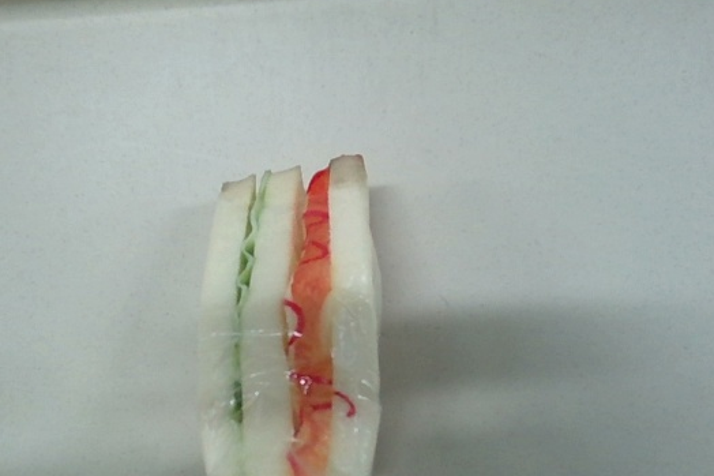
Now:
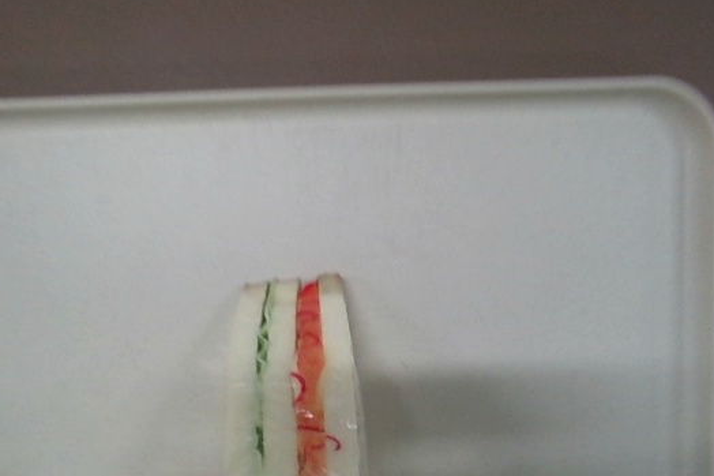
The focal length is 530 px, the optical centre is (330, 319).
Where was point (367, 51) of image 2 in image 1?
out of view
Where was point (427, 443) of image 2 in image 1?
[472, 391]
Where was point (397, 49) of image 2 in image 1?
out of view
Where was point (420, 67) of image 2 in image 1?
out of view
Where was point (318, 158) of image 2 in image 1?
[335, 50]
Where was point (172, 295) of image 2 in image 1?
[166, 226]
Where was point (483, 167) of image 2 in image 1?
[539, 53]
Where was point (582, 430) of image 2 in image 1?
[653, 369]
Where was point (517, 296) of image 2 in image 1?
[578, 214]
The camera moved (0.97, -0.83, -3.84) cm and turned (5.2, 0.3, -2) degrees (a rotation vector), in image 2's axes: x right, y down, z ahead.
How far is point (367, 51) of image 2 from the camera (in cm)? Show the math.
In image 1: out of view, so can't triangulate
Estimated depth: about 24.3 cm
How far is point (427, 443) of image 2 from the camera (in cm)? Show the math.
In image 1: (472, 391)
Lens distortion: small
Corrected for the turn = (472, 391) rotated by (-5.2, -0.3, 2) degrees = (468, 446)
Shift in x = 468 - 427 = 41 px
Pixels from centre = 468 - 330 = 138 px
Depth = (focal length * move right - pixels from centre * move ahead) / shift = (530 * 0.97 - 138 * (-3.84)) / 41 = (514.1 - (-529.92)) / 41 = 1044.02 / 41 = 25.5 cm
